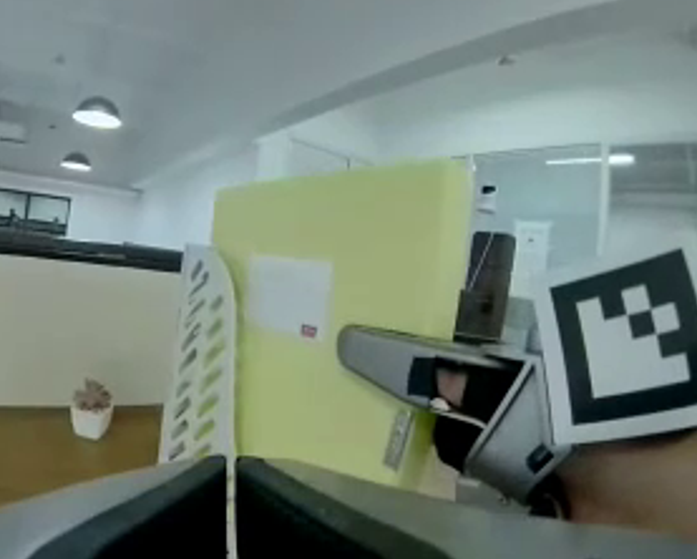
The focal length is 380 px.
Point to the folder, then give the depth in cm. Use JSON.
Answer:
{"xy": [351, 318], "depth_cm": 24.6}

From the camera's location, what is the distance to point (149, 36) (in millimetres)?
3159

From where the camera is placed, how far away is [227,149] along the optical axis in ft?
11.685

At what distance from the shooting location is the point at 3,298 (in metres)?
0.420

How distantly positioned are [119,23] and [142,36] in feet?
0.926

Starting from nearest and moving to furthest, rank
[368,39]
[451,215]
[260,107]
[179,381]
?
1. [451,215]
2. [179,381]
3. [368,39]
4. [260,107]

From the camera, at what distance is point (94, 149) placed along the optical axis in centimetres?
470.0

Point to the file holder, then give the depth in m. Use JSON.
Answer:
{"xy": [200, 368], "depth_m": 0.311}

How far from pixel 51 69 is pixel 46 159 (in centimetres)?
159.1

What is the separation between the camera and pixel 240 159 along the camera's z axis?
369.1 cm

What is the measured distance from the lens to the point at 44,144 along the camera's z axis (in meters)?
4.193

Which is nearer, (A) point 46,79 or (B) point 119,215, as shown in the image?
(A) point 46,79

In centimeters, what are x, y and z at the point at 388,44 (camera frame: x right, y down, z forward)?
(29.3, -132.5, 203.6)

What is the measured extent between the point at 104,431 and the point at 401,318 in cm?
49.6

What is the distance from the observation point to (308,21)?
249.6 cm

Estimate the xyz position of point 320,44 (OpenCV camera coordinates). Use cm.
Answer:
(-11.0, -162.5, 242.0)

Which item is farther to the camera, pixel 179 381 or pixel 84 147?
pixel 84 147

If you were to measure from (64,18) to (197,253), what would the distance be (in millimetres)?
4272

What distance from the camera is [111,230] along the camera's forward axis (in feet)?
15.987
